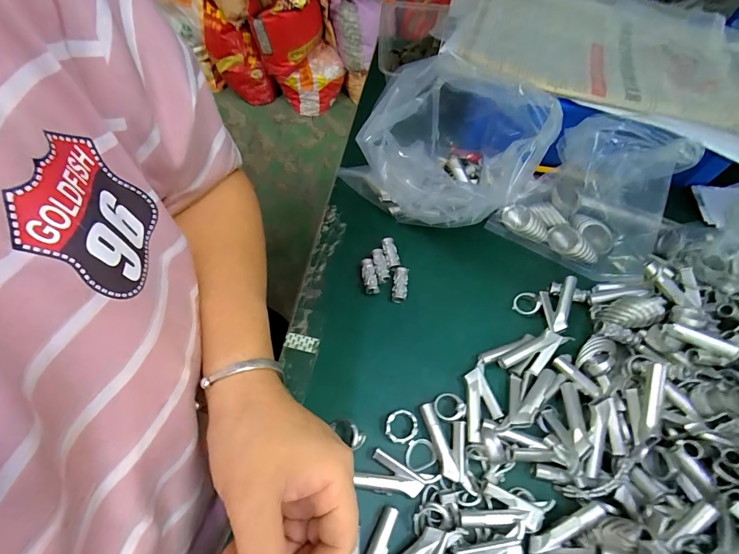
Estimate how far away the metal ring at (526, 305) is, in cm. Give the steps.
Edges: (512, 304), (541, 304)
Real size: about 2.6 cm
Apparent size = 541 - 512 = 29 px
Focal length: about 370 px
Depth = focal length * real size / apparent size = 370 * 2.6 / 29 = 33.2 cm
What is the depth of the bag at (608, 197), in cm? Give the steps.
Edges: (629, 120), (558, 264)
Real size: about 14.4 cm
Apparent size = sqrt((629 - 558)^2 + (264 - 120)^2) = 161 px
Depth = focal length * real size / apparent size = 370 * 14.4 / 161 = 33.1 cm
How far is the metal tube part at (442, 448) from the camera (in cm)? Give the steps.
Edges: (421, 405), (477, 495)
Real size: about 7.6 cm
Apparent size = sqrt((477 - 421)^2 + (495 - 405)^2) = 106 px
Depth = focal length * real size / apparent size = 370 * 7.6 / 106 = 26.5 cm
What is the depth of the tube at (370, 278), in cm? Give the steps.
Edges: (365, 258), (373, 294)
Real size: about 3.4 cm
Apparent size = sqrt((373 - 365)^2 + (294 - 258)^2) = 37 px
Depth = focal length * real size / apparent size = 370 * 3.4 / 37 = 34.0 cm
